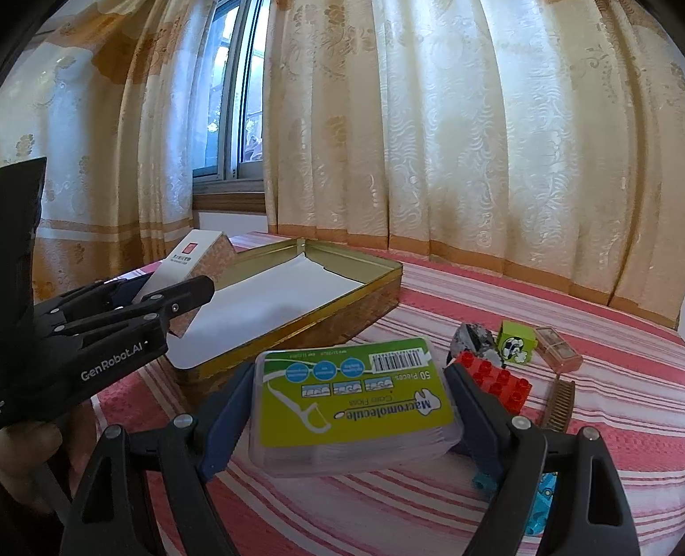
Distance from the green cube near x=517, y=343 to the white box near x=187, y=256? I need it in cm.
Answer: 30 centimeters
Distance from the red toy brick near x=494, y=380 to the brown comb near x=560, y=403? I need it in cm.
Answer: 8 centimeters
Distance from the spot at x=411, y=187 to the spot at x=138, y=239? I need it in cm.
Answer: 113 centimeters
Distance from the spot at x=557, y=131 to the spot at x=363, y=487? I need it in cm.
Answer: 56 centimeters
